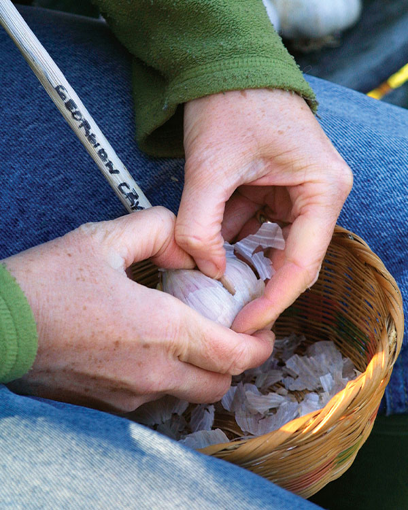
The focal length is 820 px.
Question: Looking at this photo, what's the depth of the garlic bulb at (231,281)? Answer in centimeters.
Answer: 48.9 cm

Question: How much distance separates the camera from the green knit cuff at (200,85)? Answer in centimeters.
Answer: 47.7 cm

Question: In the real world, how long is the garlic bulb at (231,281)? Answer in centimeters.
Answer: 6.9 cm

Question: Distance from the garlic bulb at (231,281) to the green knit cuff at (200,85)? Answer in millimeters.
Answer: 117 mm

